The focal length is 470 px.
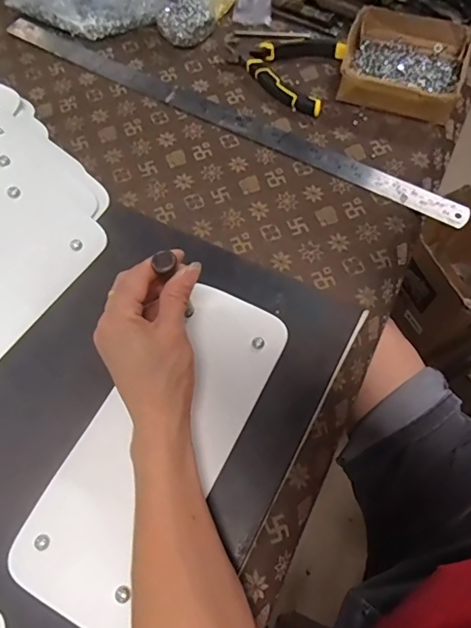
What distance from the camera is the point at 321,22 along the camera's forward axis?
2.065 ft

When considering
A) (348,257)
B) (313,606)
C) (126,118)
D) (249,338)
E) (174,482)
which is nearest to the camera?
(174,482)

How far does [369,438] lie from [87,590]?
0.34m

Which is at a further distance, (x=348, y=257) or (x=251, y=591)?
(x=348, y=257)

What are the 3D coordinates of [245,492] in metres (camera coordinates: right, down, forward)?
(0.008, 0.152, 0.384)

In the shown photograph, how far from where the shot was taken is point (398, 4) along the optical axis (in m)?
0.64

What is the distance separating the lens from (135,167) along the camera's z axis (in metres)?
0.54

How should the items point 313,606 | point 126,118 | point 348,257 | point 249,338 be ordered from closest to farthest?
point 249,338 < point 348,257 < point 126,118 < point 313,606

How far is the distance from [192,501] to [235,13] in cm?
61.9

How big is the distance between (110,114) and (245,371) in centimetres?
36.6

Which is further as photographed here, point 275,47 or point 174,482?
point 275,47

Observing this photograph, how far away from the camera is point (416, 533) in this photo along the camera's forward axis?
0.52m

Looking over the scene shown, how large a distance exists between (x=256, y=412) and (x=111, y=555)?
0.17 meters

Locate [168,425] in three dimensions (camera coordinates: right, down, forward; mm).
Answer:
(-50, 83, 337)

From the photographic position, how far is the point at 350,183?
1.724 feet

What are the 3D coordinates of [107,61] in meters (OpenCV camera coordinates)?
(-0.163, -0.317, 0.614)

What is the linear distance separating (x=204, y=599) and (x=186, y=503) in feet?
0.20

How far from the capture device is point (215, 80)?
599 mm

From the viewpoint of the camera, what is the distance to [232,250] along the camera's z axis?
1.628 ft

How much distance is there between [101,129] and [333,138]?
27.2cm

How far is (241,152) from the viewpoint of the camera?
54.9 cm

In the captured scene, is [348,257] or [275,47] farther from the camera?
[275,47]

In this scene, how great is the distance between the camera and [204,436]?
39.9 cm
